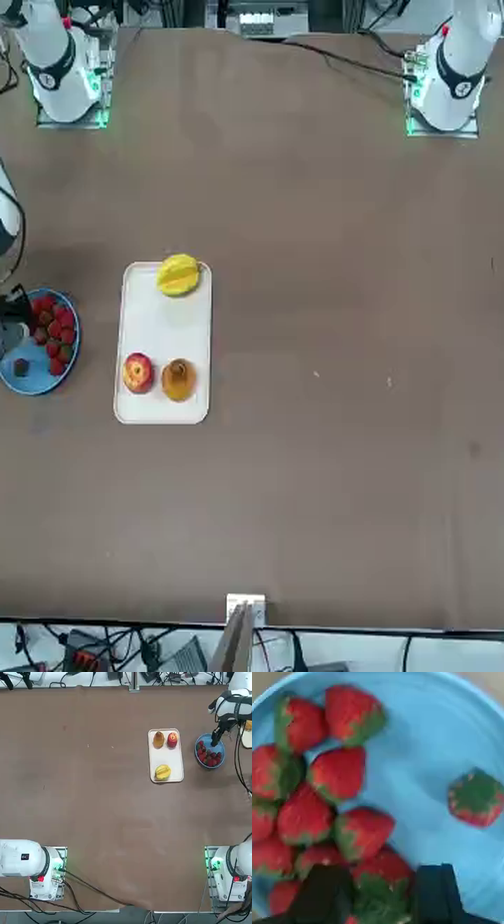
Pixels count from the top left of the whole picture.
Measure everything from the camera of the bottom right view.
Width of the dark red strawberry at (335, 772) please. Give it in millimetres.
Probably around 31 mm.

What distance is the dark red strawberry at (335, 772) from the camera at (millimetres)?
210 mm or so.

